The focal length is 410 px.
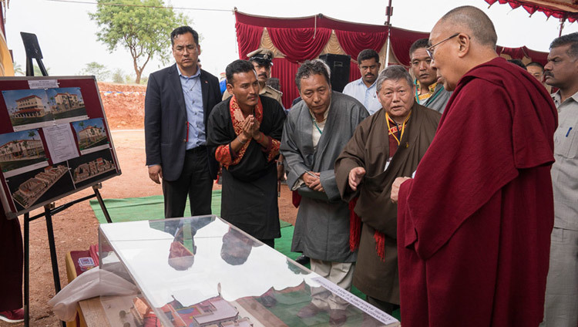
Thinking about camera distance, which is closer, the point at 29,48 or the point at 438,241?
the point at 438,241

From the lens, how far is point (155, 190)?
21.1 ft

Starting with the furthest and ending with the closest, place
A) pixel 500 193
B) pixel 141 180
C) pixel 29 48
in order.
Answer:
pixel 141 180
pixel 29 48
pixel 500 193

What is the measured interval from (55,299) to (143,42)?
21419mm

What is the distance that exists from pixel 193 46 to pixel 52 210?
1.45m

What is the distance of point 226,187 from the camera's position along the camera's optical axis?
9.00ft

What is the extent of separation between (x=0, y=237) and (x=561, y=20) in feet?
40.4

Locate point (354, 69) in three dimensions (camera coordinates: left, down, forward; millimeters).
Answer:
(-1682, -2410, 10492)

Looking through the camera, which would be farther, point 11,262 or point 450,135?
point 11,262

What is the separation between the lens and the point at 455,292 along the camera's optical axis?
1.24m

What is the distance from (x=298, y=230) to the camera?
8.25ft

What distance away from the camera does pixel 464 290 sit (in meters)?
1.24

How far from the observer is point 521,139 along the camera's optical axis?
116 cm

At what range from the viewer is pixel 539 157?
45.5 inches

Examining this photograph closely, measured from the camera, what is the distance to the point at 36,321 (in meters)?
2.48

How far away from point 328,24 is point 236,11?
2273 millimetres

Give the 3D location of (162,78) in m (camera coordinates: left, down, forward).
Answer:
(0.92, -0.62, 3.00)

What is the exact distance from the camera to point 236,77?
254 cm

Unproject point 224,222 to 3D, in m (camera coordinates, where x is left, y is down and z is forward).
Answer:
(0.33, 0.30, 2.12)

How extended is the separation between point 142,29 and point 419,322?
22.3m

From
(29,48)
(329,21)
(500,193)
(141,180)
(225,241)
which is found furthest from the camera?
(329,21)

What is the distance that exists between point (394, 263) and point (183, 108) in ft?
6.04
